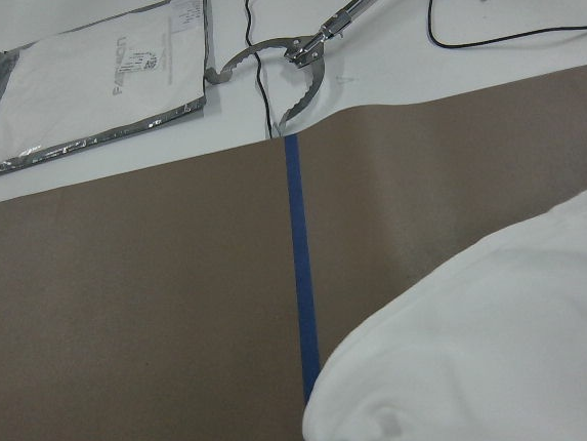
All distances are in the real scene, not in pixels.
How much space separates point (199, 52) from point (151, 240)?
374mm

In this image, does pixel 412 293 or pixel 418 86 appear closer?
pixel 412 293

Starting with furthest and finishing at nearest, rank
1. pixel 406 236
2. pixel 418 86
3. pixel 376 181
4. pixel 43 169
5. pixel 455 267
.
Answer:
pixel 43 169, pixel 418 86, pixel 376 181, pixel 406 236, pixel 455 267

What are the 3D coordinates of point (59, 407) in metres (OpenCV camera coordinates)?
(-0.139, 0.112, 0.284)

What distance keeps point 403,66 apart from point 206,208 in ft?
1.003

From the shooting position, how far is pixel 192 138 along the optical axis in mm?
546

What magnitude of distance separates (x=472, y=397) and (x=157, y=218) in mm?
238

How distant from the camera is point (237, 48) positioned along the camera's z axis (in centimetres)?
62.3

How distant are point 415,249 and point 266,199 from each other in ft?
0.357

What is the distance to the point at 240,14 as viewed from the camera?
2.178 feet

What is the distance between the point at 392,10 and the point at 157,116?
312 millimetres

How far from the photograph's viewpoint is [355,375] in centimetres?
22.9

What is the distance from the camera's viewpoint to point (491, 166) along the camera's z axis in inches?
11.88

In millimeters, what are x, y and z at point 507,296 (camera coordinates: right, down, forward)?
(111, 40, 244)

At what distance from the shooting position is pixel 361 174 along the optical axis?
0.324 metres

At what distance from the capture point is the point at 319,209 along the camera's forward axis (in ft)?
1.038

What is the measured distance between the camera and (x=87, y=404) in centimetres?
28.0

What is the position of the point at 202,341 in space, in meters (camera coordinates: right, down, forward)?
(-0.054, 0.072, 0.285)

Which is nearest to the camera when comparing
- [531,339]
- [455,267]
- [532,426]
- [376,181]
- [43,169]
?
[532,426]

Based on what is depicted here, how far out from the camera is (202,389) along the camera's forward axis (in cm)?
26.8

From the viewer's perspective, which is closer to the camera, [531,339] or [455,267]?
[531,339]

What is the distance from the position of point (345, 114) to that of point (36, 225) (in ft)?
0.833
